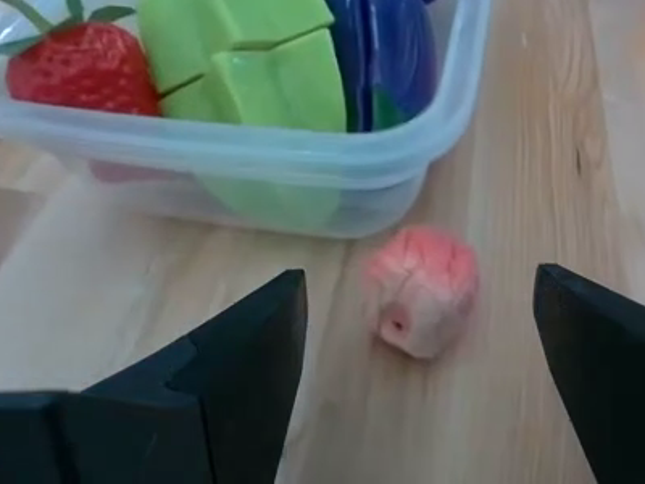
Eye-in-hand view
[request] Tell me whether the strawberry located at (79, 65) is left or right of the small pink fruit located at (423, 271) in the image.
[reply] Left
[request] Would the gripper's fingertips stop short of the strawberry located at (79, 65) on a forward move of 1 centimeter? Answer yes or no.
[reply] Yes
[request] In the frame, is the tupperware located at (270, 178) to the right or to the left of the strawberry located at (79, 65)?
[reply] Right
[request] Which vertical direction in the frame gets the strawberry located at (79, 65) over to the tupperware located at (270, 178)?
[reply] Down
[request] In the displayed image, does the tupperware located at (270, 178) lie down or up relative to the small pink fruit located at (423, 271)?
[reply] Up
